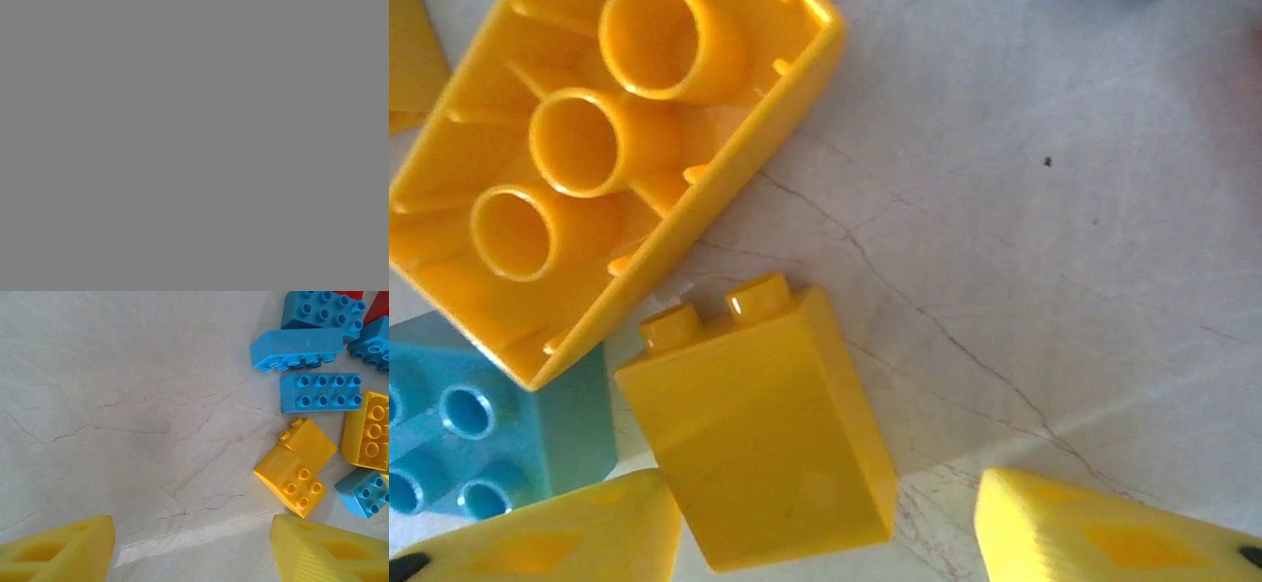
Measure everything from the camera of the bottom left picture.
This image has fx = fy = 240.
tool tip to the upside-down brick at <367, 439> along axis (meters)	0.11
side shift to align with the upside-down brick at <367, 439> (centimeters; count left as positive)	-15
